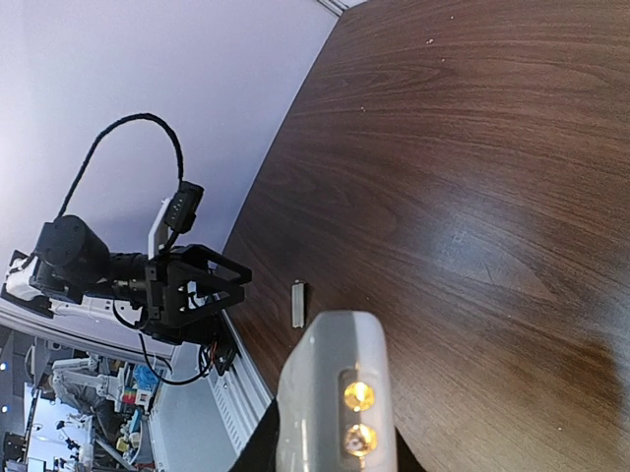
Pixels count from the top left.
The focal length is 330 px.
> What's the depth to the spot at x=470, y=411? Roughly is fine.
about 211 millimetres
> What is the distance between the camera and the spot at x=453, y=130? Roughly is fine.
about 316 millimetres
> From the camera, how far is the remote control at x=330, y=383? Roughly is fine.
about 53 millimetres
